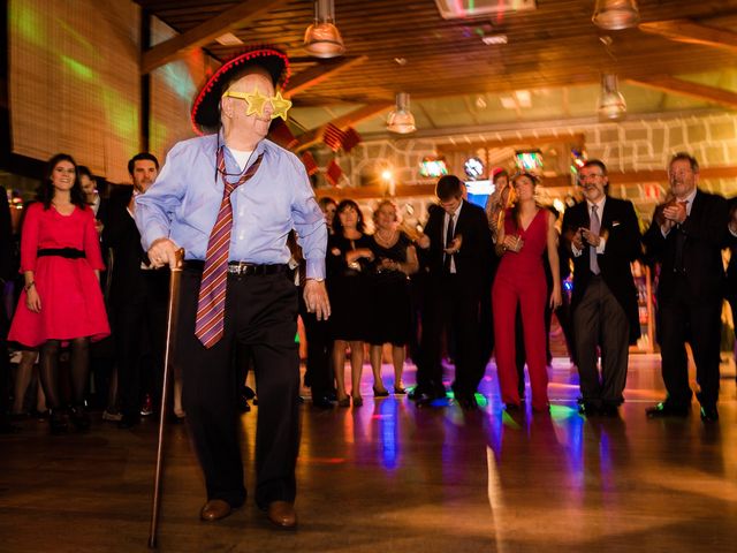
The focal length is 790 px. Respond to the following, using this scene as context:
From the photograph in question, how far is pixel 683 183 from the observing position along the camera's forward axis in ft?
15.1

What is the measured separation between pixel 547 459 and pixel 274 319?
1514mm

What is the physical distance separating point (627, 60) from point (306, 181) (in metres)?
9.15

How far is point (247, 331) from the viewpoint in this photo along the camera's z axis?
2.52m

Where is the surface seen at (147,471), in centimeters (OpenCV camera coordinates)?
(-92, 82, 331)

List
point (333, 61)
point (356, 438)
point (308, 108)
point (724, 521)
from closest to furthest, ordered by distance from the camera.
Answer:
point (724, 521)
point (356, 438)
point (333, 61)
point (308, 108)

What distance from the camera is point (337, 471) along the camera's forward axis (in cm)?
322

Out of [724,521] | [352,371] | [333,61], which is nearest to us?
[724,521]

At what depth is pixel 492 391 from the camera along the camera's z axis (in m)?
6.42

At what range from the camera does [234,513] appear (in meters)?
2.57

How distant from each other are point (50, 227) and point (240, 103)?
7.92 feet

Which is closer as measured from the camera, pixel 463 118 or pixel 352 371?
pixel 352 371

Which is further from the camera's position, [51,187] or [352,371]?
[352,371]

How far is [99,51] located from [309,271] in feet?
19.6

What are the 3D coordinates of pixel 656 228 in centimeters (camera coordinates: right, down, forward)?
(176, -29, 482)

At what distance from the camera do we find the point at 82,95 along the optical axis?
733 cm

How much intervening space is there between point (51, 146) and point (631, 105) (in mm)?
9615

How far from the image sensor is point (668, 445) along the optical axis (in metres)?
3.71

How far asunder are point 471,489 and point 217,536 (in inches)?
38.9

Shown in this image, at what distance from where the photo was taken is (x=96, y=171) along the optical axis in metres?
7.63

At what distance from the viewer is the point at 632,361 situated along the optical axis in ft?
31.8

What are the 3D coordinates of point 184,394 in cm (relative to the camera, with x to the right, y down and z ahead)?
(-58, 37, 249)

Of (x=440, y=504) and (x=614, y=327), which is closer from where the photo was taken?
(x=440, y=504)
